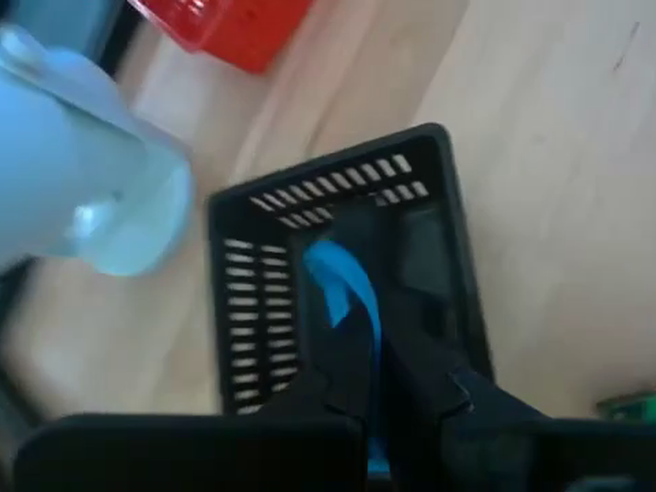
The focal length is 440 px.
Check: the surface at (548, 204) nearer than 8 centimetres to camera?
no
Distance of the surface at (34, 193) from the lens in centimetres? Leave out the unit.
19.5
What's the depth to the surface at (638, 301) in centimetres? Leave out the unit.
17.0
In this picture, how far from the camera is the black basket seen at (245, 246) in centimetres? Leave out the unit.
21.5
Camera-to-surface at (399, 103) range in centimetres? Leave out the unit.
22.8
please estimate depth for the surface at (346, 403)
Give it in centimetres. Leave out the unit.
6.1
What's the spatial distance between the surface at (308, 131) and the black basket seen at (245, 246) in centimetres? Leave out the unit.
8.0
